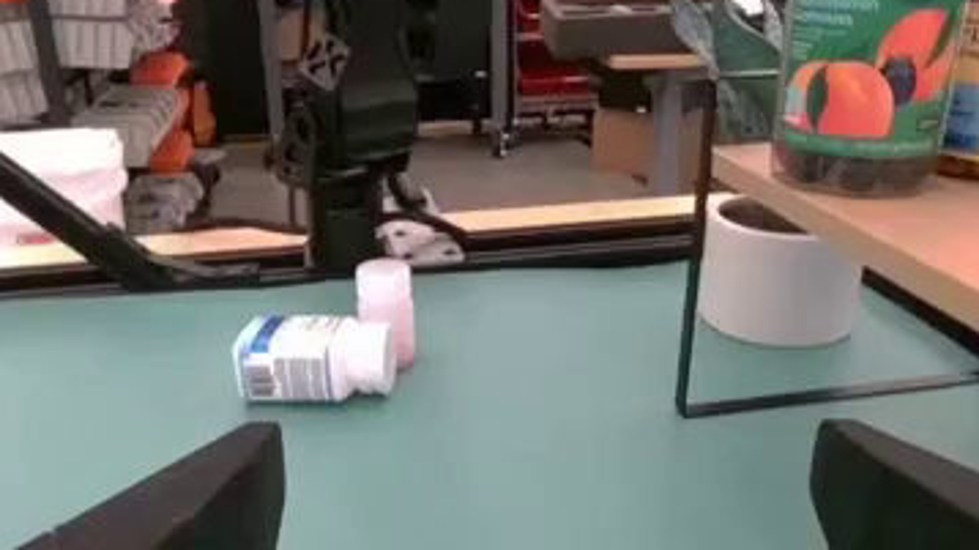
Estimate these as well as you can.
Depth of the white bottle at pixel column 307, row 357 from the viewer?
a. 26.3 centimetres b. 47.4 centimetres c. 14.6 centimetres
b.
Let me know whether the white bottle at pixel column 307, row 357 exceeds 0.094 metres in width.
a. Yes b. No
b.
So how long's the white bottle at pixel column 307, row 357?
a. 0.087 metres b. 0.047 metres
a.
